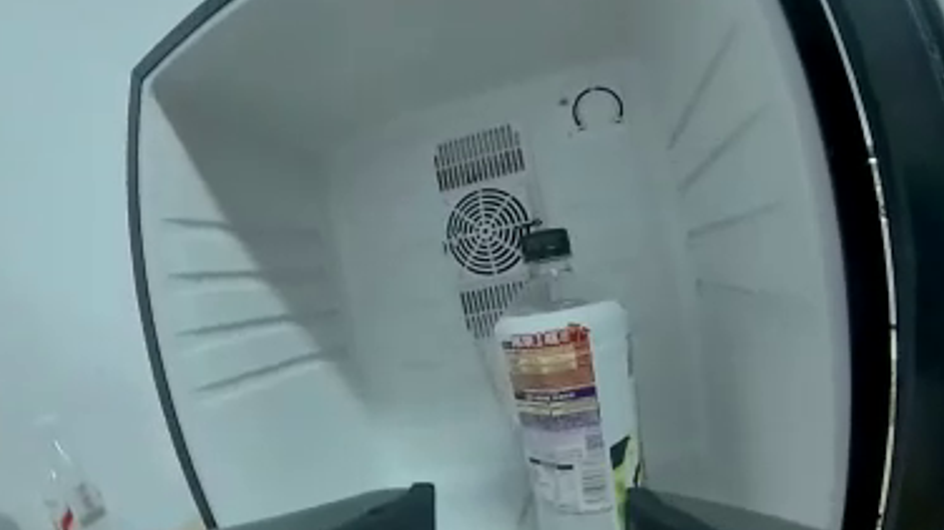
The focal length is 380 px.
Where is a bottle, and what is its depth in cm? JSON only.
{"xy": [561, 340], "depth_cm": 20.3}
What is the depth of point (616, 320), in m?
0.211
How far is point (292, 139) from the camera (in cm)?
32.6
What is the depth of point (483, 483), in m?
0.385
